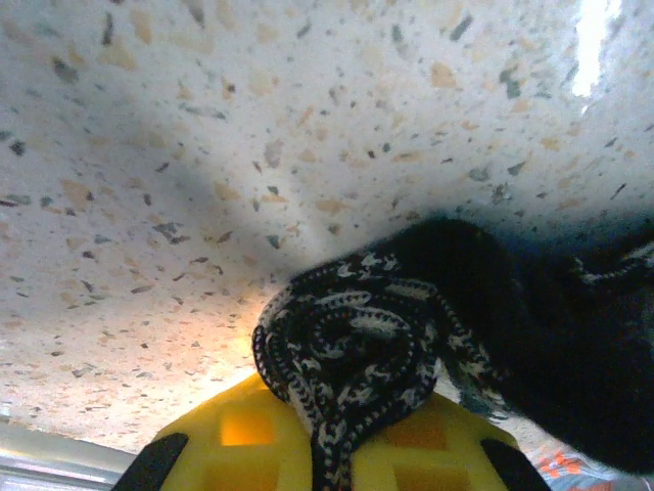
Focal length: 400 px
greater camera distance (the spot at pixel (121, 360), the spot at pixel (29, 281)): the spot at pixel (121, 360)
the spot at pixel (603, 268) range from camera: 83 mm
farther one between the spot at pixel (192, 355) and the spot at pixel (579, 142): the spot at pixel (192, 355)
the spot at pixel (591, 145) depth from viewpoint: 64 mm
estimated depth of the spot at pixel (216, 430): 64 mm
